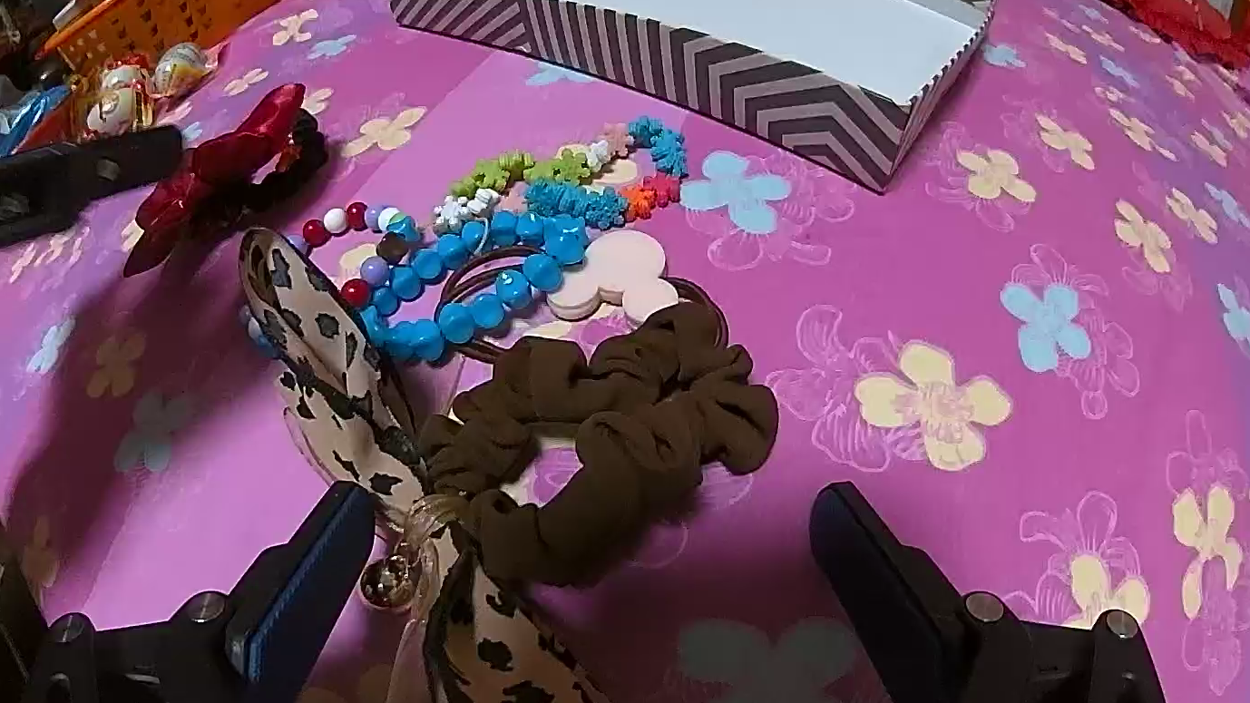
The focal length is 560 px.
the brown scrunchie width, estimated (inches): 2
longest side of the brown scrunchie (inches): 3
estimated depth of the striped shallow box (inches): 6
the brown scrunchie depth value (inches): 5
